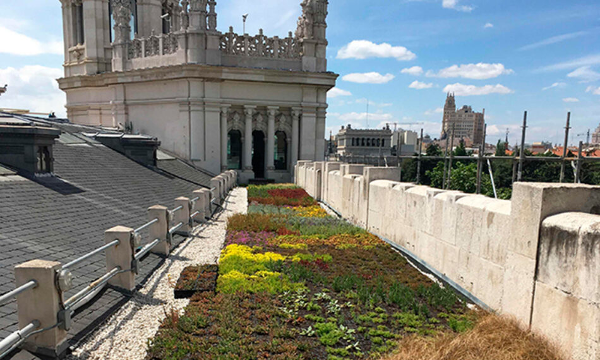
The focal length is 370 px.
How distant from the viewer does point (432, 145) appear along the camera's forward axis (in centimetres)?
5841

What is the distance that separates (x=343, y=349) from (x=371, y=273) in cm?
358

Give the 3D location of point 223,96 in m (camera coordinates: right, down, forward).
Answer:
(-6.21, -6.82, 29.98)

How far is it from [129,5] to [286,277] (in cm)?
3253

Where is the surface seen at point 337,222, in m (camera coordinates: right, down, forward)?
(1.53, 1.71, 14.96)

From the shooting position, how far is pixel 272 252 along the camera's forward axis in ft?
34.4

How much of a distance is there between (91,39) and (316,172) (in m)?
26.6

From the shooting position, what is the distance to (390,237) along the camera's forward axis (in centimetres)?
1166

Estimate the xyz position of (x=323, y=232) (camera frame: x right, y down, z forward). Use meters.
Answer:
(0.84, 1.86, 13.12)

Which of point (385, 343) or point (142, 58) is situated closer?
point (385, 343)

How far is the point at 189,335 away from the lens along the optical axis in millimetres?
5934

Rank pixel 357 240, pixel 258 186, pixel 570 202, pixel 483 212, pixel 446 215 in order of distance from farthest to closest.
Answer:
pixel 258 186, pixel 357 240, pixel 446 215, pixel 483 212, pixel 570 202

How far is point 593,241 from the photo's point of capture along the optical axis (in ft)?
15.2

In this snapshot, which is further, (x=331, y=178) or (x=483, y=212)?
(x=331, y=178)

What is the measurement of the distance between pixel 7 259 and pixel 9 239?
922 mm

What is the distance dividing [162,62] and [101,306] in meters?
27.1

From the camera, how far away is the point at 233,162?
33.0 m

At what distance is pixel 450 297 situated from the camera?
714 cm

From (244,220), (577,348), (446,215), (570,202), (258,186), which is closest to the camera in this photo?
(577,348)

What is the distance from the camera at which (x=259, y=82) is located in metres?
30.3

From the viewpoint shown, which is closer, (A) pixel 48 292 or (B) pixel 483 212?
(A) pixel 48 292

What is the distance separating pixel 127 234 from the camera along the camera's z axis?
25.0 ft

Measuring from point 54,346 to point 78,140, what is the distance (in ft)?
50.7
